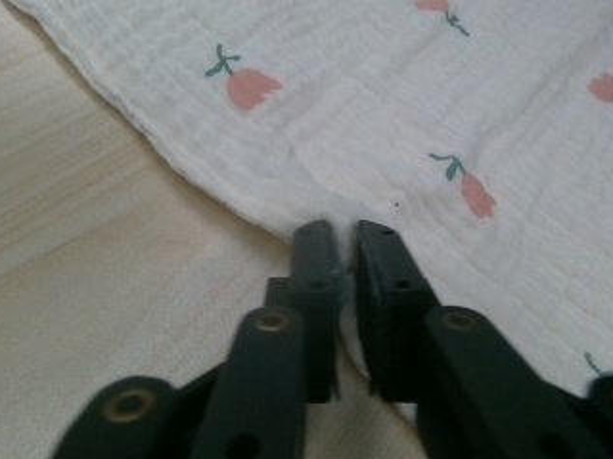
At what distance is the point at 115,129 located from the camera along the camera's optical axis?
0.122 meters

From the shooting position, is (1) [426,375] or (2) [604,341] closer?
(1) [426,375]

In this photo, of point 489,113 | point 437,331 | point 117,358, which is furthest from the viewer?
point 489,113

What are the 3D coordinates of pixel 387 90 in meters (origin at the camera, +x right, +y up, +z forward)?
(0.030, 0.051, 0.152)

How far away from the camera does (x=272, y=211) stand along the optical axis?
0.345 feet

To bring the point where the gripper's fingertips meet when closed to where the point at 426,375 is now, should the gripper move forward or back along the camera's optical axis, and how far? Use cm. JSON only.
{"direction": "back", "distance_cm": 4.2}

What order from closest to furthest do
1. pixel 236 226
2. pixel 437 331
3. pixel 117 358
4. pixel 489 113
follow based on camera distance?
pixel 437 331, pixel 117 358, pixel 236 226, pixel 489 113

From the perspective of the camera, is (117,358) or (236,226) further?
(236,226)

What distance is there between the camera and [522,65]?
6.83 inches

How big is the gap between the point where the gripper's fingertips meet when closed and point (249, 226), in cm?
2.6

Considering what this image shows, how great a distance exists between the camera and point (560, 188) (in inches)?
5.72

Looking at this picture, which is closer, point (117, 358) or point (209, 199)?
point (117, 358)

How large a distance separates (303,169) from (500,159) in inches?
2.82

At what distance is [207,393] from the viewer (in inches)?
2.53

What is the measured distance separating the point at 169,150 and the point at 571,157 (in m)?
0.142

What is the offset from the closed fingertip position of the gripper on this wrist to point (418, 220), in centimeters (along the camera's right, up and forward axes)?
(2.2, 1.0, 0.0)

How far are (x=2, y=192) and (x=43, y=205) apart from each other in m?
0.011

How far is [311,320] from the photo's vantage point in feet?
0.245

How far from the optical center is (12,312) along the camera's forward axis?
9.6 cm

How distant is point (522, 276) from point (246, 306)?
8.4 centimetres

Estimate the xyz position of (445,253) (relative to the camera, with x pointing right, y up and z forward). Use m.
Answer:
(0.037, -0.006, 0.111)

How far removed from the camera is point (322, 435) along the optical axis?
9.9 centimetres

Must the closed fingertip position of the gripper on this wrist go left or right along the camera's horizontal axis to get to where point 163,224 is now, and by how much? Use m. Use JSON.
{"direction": "left", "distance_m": 0.047}

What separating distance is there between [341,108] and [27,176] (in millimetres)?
97

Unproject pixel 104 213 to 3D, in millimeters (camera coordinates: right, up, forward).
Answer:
(-54, 4, 111)

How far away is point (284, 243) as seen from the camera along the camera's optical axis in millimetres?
102

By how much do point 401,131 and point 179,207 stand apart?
0.260 ft
